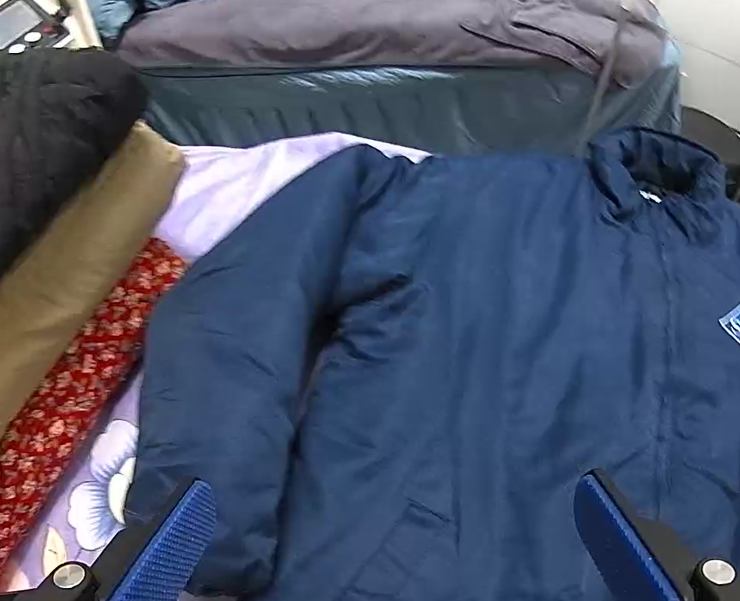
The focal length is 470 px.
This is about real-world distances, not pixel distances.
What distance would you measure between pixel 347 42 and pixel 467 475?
994 mm

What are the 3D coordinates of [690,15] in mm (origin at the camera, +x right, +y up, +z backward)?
(1012, 968, -1065)

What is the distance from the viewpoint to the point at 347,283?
387 mm

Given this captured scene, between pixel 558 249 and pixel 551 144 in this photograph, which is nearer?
pixel 558 249

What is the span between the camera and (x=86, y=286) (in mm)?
335

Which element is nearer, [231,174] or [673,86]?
[231,174]

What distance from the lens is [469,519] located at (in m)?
0.285

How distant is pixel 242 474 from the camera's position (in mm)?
256

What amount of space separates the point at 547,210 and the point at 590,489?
0.417 metres

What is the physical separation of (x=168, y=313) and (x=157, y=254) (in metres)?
0.091

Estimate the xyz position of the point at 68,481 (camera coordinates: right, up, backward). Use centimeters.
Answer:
(-27.9, -15.7, -34.4)

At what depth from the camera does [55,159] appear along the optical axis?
0.262 m

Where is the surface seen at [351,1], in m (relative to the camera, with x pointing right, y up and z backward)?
(-0.058, 0.767, -1.034)

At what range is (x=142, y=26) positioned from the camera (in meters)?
1.203

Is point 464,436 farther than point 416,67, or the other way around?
point 416,67

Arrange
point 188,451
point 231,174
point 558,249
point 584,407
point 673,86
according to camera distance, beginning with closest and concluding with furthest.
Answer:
point 188,451, point 584,407, point 558,249, point 231,174, point 673,86

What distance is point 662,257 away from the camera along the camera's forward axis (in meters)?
0.418

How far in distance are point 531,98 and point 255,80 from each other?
705 mm

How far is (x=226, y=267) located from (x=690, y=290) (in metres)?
0.420

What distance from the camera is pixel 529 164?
20.03 inches

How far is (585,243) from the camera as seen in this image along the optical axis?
43.4 centimetres

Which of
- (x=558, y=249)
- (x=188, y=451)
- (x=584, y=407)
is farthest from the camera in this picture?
(x=558, y=249)

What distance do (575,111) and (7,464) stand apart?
1085 mm
